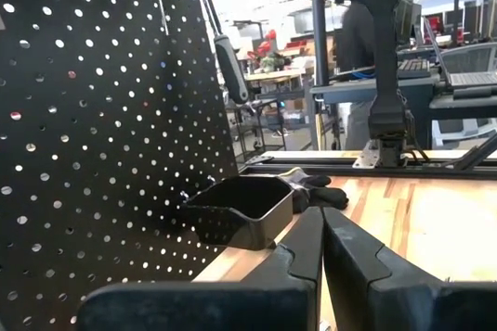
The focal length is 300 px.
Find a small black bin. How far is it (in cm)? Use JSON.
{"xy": [239, 213], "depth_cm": 31.5}
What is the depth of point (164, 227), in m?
0.351
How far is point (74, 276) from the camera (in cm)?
26.5
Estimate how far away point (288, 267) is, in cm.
6.3
